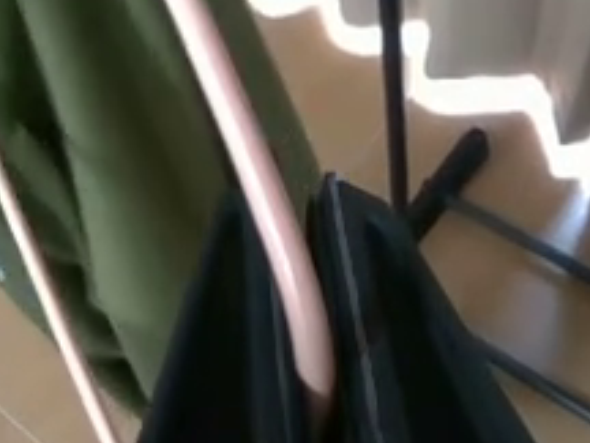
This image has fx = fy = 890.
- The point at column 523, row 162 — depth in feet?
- 4.0 ft.
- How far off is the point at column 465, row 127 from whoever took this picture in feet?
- 4.2 ft.
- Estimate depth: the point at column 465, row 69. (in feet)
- 4.0 ft.
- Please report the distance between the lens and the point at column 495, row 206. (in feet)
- 3.9 ft.
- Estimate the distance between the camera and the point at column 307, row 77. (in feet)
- 4.4 ft.
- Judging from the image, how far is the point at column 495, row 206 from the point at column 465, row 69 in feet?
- 0.6 ft.
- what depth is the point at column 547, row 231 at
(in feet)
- 3.8 ft.
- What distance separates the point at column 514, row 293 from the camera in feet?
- 3.8 ft.
